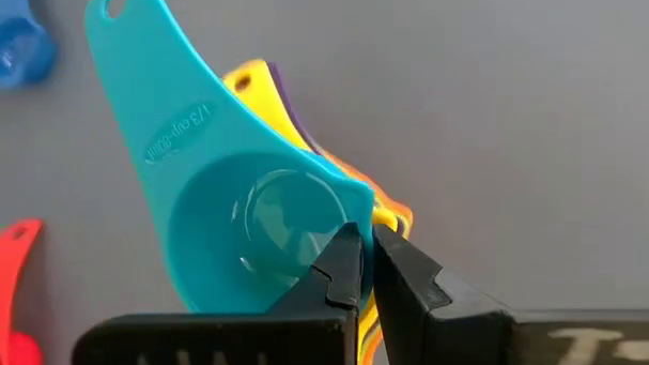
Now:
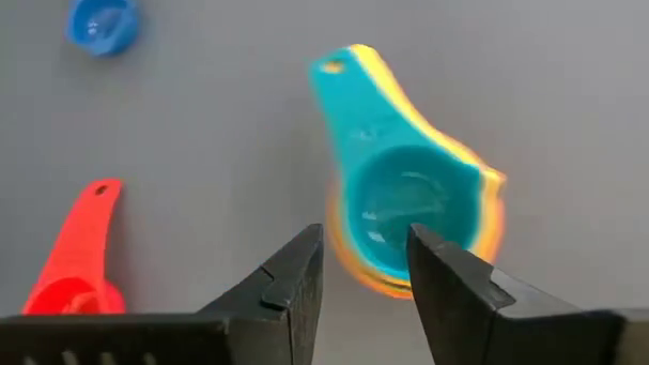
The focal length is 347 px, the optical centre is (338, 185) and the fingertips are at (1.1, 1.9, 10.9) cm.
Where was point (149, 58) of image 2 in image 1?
[65, 87]
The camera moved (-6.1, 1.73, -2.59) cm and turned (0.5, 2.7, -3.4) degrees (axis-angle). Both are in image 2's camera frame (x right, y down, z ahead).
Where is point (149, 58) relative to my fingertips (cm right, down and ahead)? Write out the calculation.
Same point in image 1: (65, 87)
Lens distortion: small
Corrected for the turn = (65, 87) rotated by (-0.5, -2.7, 3.4) degrees = (45, 69)
Parallax in x = 45 - 149 = -104 px
Pixels from centre = 45 - 338 = -293 px
Depth = (focal length * move right - pixels from centre * move ahead) / parallax = (347 * (-6.1) - (-293) * (-2.59)) / (-104) = (-2116.7 - 758.87) / (-104) = -2875.57 / (-104) = 27.6 cm
Right of the camera ≈ -15.2 cm
Down from the camera ≈ -10.3 cm
From the fingertips = (right, down, depth) - fingertips = (-15.2, -10.3, 27.6) - (1.1, 1.9, 10.9) = (-16.3, -12.2, 16.7) cm
If I closed now, would that point be between the fingertips? no
